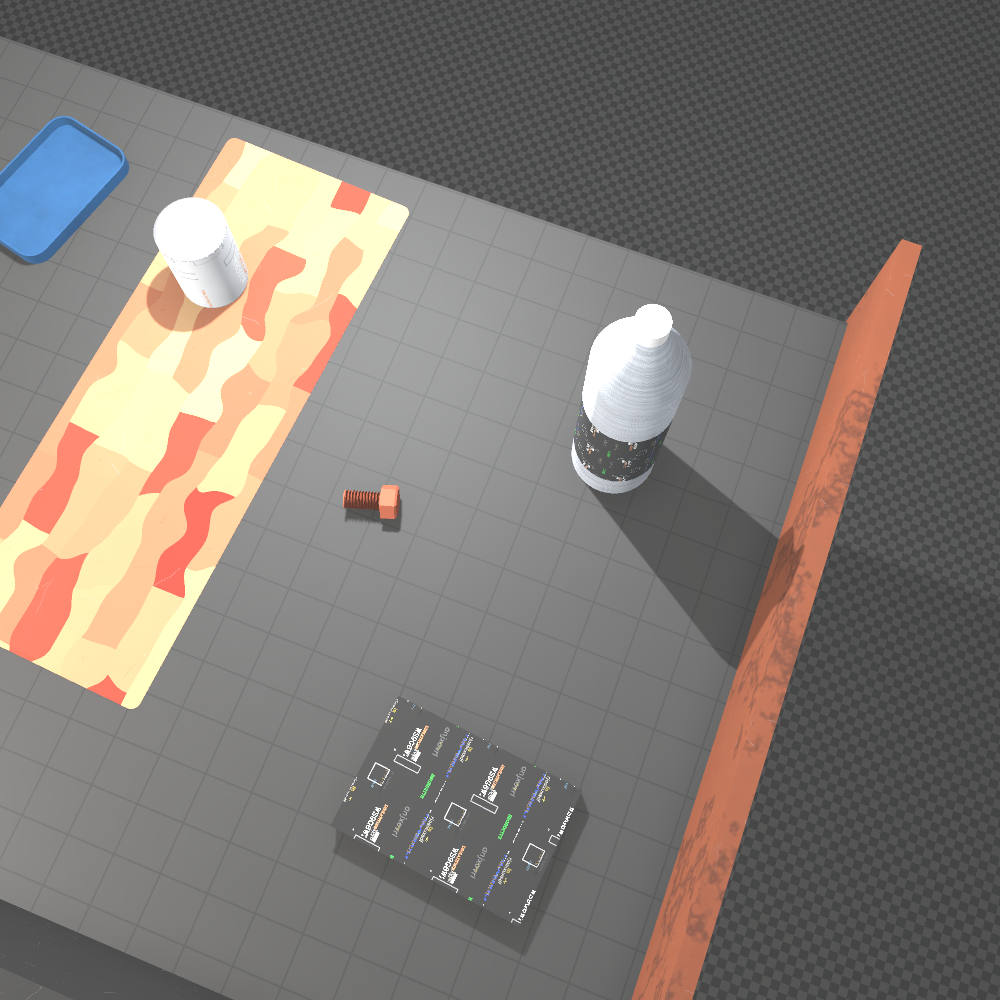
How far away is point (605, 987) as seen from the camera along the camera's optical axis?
997 mm

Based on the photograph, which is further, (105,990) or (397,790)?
(397,790)

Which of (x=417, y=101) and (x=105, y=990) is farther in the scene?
(x=417, y=101)

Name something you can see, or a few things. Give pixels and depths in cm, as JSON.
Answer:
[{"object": "tray", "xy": [56, 187], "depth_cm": 124.0}, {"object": "can", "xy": [201, 252], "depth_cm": 109.6}]

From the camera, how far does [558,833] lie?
101.6 cm

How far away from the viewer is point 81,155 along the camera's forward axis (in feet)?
4.111

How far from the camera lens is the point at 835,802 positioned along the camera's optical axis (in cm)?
187.1

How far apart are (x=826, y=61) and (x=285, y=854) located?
79.67 inches

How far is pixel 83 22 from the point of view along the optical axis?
2.346 meters

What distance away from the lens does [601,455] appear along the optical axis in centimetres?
104.2

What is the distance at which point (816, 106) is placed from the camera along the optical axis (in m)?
2.287

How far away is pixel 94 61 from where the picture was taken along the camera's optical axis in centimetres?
231.6

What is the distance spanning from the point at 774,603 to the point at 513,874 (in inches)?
13.73

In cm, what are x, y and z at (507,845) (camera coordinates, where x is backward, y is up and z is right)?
(-101.2, -32.2, 0.7)

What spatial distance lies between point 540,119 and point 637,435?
1499 millimetres

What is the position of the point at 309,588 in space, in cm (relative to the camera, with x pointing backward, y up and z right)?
(-110.7, -9.0, -19.4)

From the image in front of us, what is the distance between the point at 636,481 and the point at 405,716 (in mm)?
332

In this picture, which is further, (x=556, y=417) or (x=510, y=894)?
(x=556, y=417)
